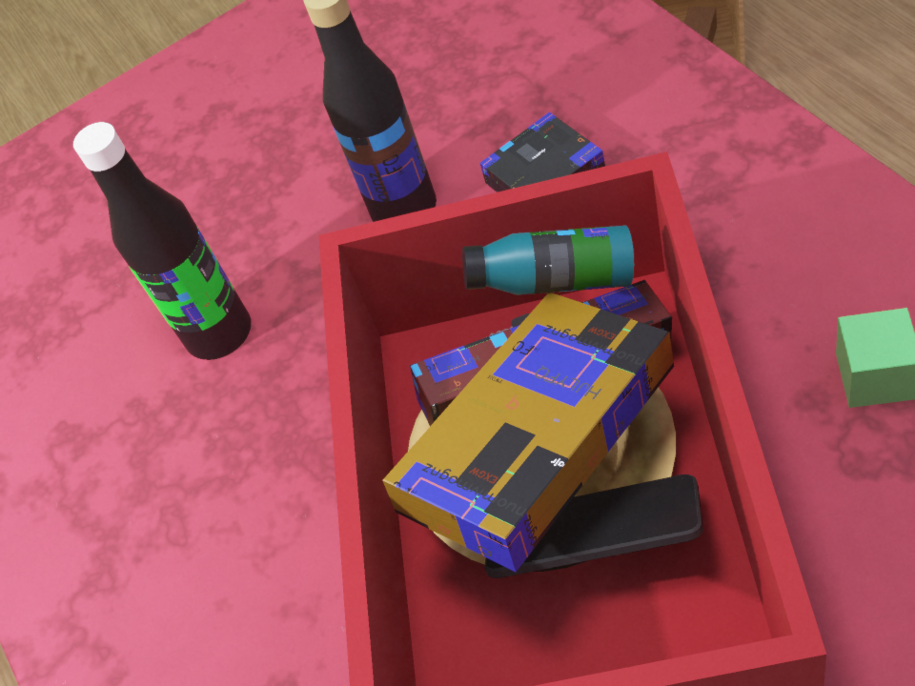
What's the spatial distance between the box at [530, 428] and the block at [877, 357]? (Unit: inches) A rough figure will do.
10 inches.
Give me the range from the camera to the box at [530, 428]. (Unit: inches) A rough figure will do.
30 inches.
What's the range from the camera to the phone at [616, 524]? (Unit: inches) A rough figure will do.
31 inches.
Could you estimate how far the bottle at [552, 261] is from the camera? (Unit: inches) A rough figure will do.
32 inches.
